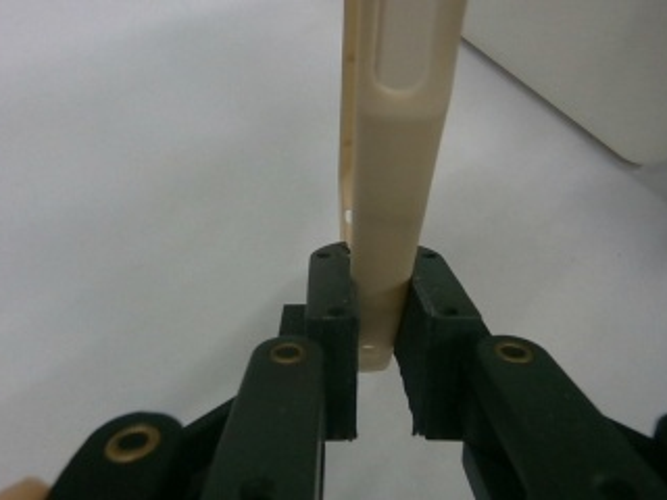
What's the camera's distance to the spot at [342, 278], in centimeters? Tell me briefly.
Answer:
The distance between the lens and the spot at [342, 278] is 9.1 cm.
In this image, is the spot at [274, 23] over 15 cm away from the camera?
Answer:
Yep.
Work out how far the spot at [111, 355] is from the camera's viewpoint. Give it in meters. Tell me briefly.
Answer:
The distance between the lens and the spot at [111, 355] is 0.154 m.
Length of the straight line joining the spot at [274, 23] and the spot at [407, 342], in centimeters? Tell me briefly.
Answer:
A string stretched from the spot at [274, 23] to the spot at [407, 342] would measure 23.7 cm.
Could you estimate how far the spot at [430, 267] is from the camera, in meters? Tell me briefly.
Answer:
The distance from the camera to the spot at [430, 267] is 0.095 m.
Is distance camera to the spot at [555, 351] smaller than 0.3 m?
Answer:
Yep.
